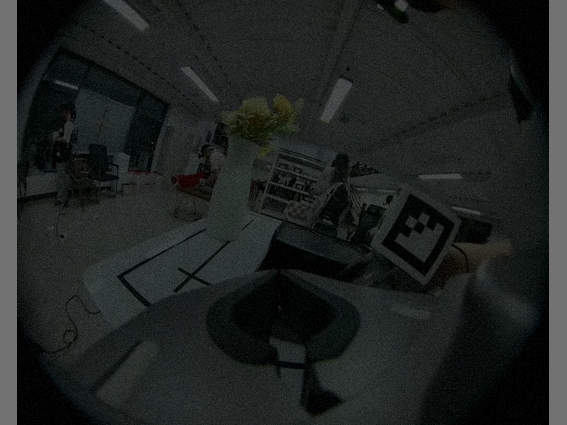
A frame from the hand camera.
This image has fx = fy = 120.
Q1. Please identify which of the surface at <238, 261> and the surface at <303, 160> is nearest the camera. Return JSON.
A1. {"value": "surface at <238, 261>"}

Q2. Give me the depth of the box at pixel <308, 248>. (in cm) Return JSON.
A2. {"value_cm": 22}

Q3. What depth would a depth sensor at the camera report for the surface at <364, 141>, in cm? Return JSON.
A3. {"value_cm": 282}

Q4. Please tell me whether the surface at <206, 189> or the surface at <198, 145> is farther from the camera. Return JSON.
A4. {"value": "surface at <198, 145>"}

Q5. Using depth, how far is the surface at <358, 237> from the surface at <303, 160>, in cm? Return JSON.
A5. {"value_cm": 240}

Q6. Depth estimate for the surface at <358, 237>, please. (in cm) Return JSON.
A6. {"value_cm": 184}

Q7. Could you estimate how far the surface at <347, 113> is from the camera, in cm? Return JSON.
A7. {"value_cm": 206}

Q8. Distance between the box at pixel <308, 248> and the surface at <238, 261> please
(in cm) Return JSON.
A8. {"value_cm": 14}

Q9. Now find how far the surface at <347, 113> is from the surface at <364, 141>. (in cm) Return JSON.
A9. {"value_cm": 118}

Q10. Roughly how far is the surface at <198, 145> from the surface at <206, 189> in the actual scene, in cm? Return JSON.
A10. {"value_cm": 197}

